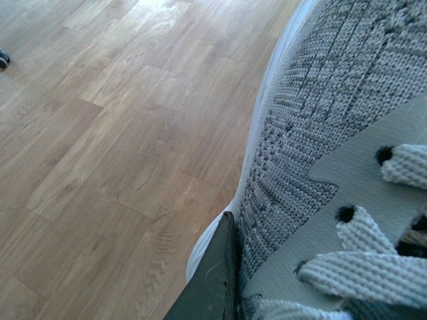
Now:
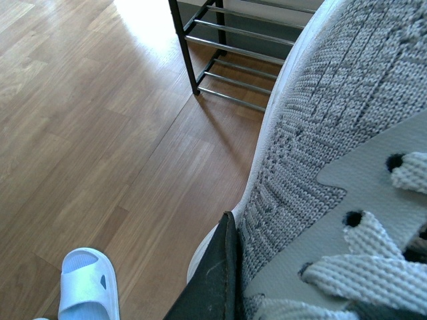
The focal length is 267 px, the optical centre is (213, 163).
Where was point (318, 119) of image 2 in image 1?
moved
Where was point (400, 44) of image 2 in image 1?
moved
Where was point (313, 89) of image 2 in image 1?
moved
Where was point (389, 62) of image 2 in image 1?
moved
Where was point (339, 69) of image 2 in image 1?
moved
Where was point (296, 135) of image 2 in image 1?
moved
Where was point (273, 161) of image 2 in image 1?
moved
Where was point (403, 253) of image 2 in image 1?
on the gripper
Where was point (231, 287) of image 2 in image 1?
on the gripper
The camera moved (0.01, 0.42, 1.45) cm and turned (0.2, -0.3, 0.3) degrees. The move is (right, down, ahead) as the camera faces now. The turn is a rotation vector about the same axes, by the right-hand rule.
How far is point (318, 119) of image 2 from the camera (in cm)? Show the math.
Match in image 1: it moved, so can't triangulate
Depth ≈ 7.4 cm
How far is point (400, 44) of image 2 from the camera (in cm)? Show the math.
Match in image 1: it moved, so can't triangulate
Depth ≈ 6.5 cm
